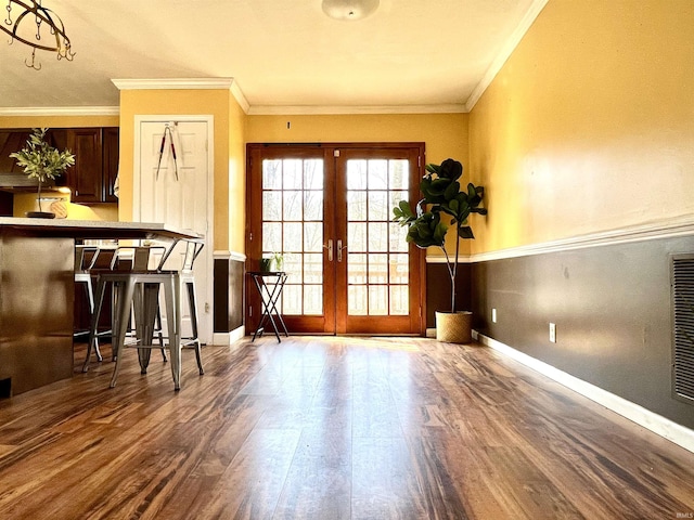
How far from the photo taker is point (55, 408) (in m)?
2.33

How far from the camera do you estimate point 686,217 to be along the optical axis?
1.80 m

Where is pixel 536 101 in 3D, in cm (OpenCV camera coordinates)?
(126, -106, 335)

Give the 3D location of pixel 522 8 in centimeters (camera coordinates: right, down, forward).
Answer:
(118, -170, 338)

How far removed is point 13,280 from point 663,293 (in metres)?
3.05

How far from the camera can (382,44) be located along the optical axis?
13.0 ft

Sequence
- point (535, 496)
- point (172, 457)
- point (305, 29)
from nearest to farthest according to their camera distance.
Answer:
point (535, 496) < point (172, 457) < point (305, 29)

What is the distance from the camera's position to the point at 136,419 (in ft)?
7.00

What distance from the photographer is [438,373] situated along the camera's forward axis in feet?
10.6

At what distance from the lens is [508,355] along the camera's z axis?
3906 mm

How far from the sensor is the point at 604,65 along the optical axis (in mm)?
2404

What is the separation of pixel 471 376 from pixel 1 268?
8.77 ft

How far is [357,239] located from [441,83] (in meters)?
1.79

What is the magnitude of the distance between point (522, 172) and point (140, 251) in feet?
8.83

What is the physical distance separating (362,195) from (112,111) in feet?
9.43

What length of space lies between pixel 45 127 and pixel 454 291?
4755 millimetres

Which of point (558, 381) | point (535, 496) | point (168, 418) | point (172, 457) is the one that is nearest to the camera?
point (535, 496)

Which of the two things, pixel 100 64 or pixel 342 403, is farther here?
pixel 100 64

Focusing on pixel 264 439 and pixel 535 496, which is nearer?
pixel 535 496

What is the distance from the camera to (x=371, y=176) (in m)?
5.45

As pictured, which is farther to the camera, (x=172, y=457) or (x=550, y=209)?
(x=550, y=209)

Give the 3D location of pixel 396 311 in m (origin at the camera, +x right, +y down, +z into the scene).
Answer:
(0.54, 0.56, 5.46)

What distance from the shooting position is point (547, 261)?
314cm
